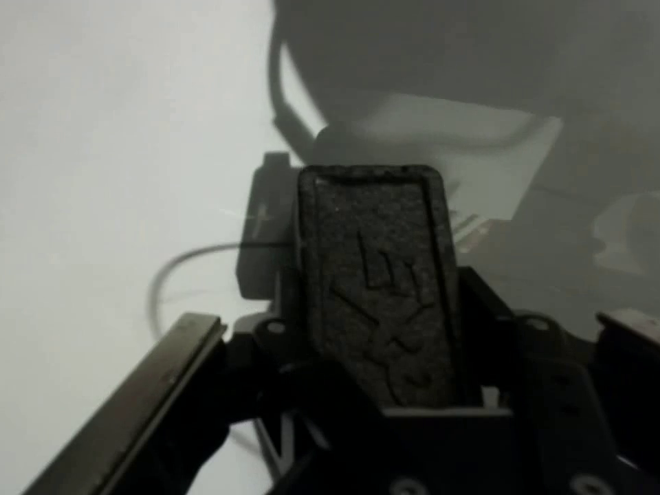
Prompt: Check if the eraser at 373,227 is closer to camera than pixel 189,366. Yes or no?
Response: No

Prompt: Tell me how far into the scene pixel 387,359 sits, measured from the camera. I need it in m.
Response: The depth is 0.141 m.

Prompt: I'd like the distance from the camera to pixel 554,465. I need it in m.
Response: It's 0.077 m away.

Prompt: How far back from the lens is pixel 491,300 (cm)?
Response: Pixel 491,300 sits about 14.4 cm away.

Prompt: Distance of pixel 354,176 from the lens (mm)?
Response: Maybe 165 mm.

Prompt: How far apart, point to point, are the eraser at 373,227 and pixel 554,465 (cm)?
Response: Best guess: 9.3 cm.

